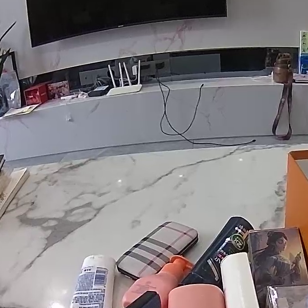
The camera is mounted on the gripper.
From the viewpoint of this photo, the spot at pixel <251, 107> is 1.81 m away.
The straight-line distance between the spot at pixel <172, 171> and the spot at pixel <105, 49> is 1.63 m.
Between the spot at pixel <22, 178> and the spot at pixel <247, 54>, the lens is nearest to the spot at pixel <22, 178>.
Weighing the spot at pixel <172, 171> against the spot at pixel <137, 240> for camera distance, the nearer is the spot at pixel <137, 240>.
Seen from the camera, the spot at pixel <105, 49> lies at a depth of 2.07 m.
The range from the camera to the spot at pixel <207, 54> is 2.01 m.
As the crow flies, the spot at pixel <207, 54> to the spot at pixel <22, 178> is 1.57 m.
